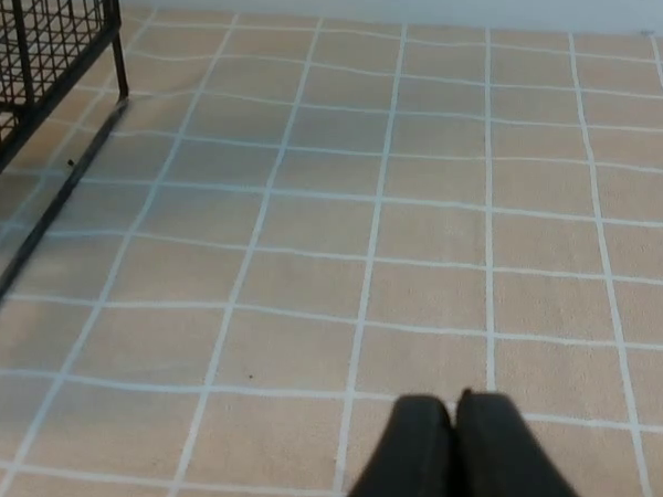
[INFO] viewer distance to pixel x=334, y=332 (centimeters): 39.1
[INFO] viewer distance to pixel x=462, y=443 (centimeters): 10.0
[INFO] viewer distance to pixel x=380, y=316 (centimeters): 39.8
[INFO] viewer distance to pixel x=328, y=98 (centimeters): 53.6
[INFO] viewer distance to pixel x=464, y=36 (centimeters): 59.9
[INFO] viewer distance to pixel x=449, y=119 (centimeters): 52.2
